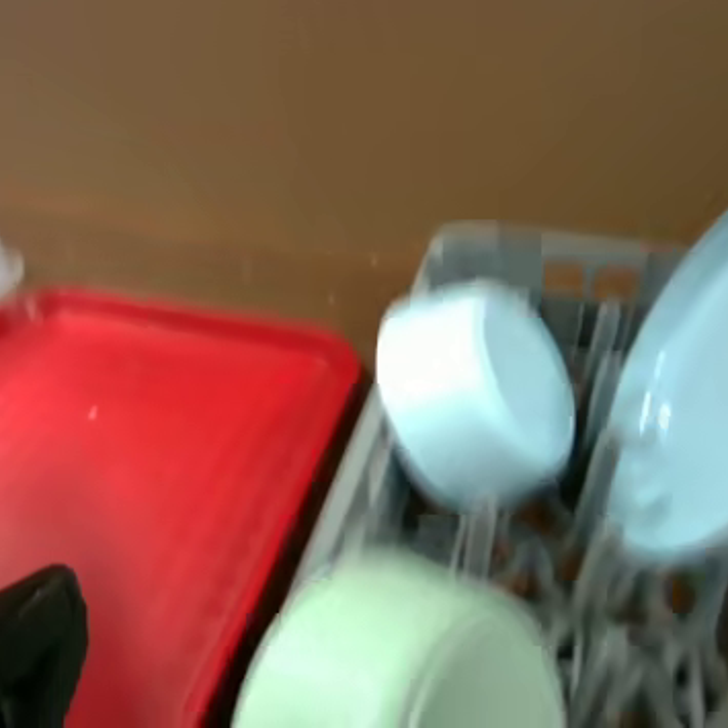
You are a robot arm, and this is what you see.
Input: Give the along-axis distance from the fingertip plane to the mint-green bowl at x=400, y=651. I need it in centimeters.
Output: 5.7
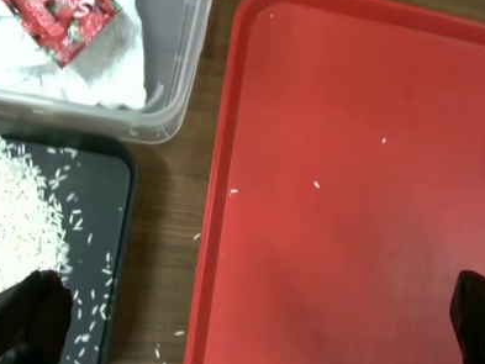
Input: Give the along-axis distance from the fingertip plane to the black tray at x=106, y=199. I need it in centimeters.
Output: 17.0
